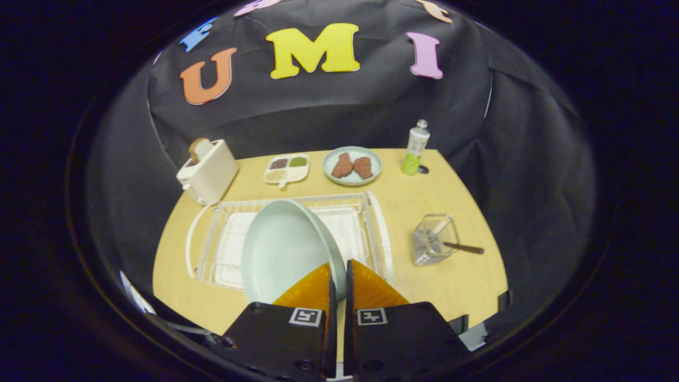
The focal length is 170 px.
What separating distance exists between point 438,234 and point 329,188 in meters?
0.356

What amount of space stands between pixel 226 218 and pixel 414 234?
1.689ft

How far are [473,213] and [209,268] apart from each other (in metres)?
0.787

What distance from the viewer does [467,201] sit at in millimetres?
456

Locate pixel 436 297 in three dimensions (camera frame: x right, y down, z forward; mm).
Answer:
(205, 261, 266)

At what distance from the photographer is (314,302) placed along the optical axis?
8.1cm

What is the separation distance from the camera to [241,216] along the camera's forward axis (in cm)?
42.4

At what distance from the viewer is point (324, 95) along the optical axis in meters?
0.555

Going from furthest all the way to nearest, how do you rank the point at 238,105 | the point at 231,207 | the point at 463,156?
the point at 463,156 → the point at 238,105 → the point at 231,207

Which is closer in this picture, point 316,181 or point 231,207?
point 231,207

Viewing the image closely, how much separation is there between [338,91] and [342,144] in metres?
0.282

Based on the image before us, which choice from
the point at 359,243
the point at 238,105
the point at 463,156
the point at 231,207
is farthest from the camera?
the point at 463,156

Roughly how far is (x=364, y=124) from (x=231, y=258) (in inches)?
28.76

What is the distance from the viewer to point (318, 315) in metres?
0.061

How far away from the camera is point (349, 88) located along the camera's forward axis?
0.538 metres

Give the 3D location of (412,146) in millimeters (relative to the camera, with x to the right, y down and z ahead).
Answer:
(207, -169, 467)

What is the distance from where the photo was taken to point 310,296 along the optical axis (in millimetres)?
87

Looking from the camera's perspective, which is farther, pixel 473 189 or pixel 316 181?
pixel 473 189

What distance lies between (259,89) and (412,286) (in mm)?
873

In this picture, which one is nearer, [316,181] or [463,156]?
[316,181]

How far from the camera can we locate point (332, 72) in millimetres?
475

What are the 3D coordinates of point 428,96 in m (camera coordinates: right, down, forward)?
(0.368, -0.493, 0.551)

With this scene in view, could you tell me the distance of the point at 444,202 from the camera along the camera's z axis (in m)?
0.463
